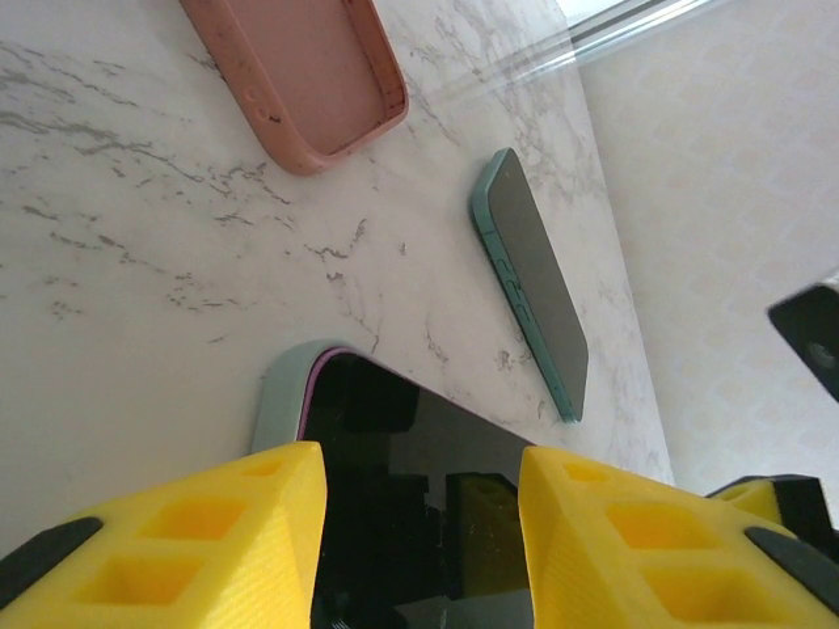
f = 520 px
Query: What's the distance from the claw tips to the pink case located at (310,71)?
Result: 115 millimetres
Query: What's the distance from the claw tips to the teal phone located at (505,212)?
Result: 169 millimetres
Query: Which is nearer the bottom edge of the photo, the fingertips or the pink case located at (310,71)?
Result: the fingertips
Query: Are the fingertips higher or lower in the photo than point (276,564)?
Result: higher
